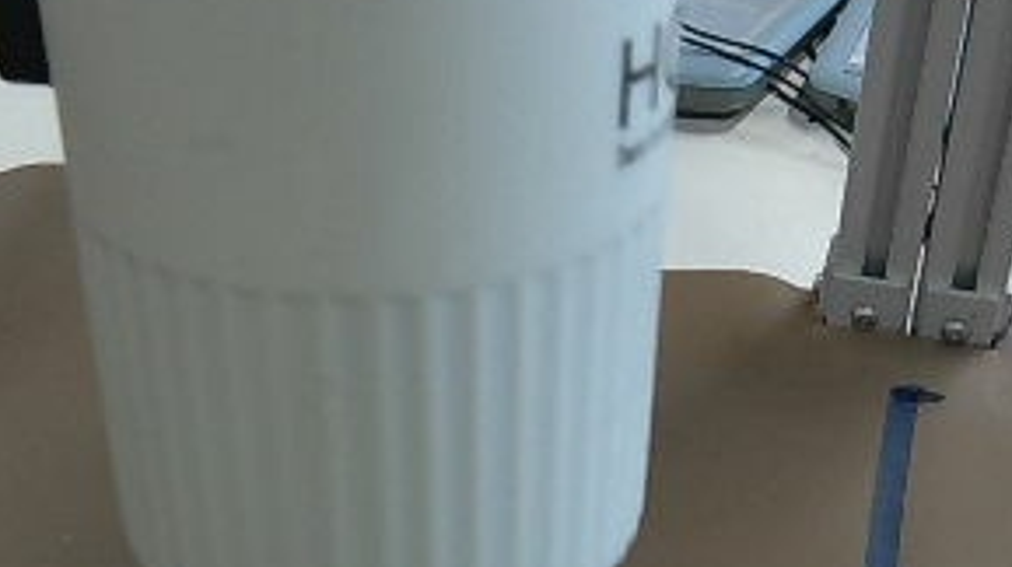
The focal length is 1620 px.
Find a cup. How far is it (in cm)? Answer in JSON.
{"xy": [365, 64], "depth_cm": 18.5}
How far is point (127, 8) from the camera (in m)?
0.188
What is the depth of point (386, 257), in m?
0.197
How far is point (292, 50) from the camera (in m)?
0.184
